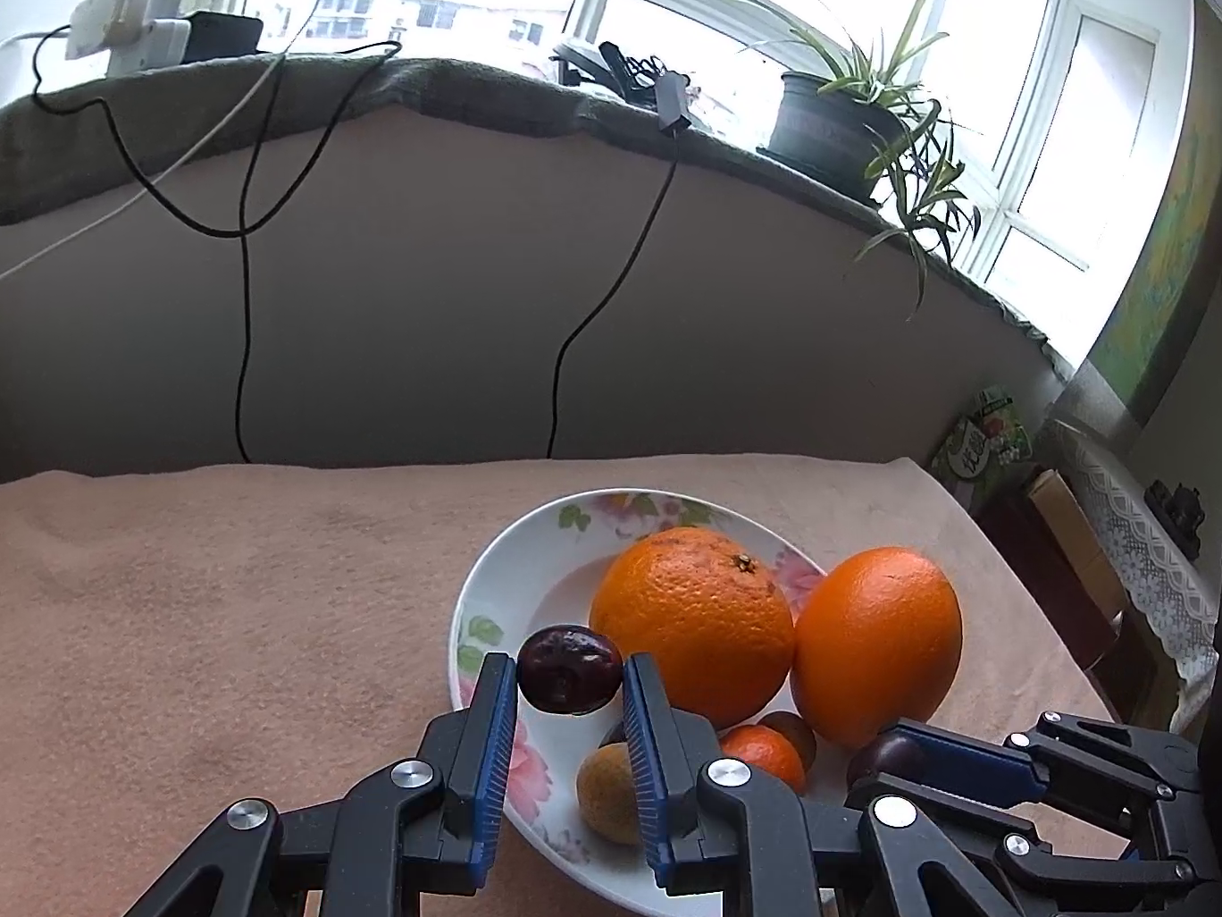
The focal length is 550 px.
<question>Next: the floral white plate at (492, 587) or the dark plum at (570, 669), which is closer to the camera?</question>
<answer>dark plum</answer>
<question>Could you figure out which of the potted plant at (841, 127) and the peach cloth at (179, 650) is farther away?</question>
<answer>potted plant</answer>
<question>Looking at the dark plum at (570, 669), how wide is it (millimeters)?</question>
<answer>24</answer>
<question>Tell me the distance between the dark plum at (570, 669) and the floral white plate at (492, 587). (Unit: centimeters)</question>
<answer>7.7</answer>
